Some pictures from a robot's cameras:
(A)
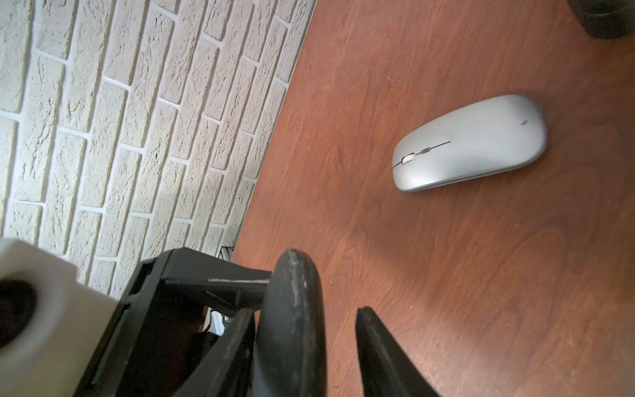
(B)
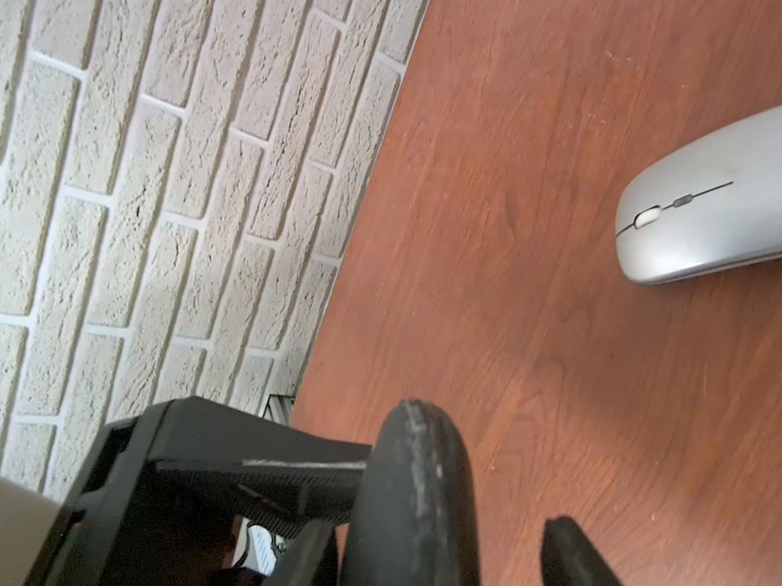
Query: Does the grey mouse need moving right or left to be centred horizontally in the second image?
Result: left
